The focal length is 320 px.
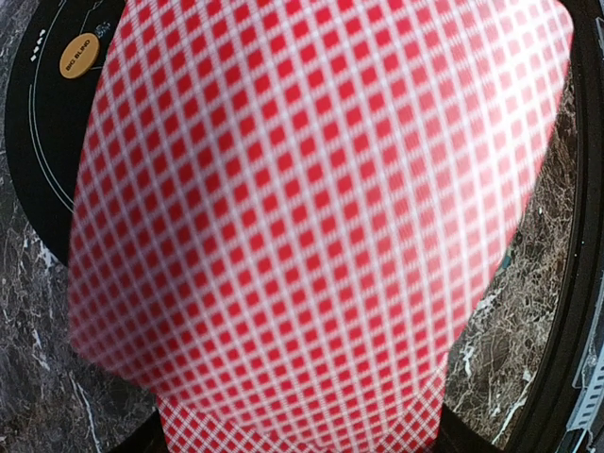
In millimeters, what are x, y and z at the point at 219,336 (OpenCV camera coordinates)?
(-14, 21, 60)

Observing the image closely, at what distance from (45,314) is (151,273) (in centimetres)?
28.5

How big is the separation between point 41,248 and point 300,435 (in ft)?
0.972

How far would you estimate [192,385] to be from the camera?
0.197 feet

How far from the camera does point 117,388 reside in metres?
0.235

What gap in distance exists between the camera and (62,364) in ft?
0.785

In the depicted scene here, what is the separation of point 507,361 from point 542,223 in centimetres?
11.9

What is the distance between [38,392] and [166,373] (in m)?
0.342

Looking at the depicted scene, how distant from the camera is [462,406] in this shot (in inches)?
8.58

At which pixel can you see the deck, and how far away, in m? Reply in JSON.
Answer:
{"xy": [302, 429], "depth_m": 0.059}

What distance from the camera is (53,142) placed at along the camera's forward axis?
0.235 meters

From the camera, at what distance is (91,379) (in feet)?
0.778

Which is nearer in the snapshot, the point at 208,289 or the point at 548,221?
the point at 208,289

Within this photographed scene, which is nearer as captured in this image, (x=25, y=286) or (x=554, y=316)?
(x=554, y=316)

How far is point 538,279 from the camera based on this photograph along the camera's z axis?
0.699ft

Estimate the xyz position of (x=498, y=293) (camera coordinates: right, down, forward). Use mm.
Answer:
(161, 51, 216)

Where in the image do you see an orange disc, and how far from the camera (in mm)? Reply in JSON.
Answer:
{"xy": [80, 56], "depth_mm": 229}

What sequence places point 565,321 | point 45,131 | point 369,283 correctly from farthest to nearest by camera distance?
point 45,131 → point 565,321 → point 369,283

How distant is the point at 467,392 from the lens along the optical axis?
21.8cm
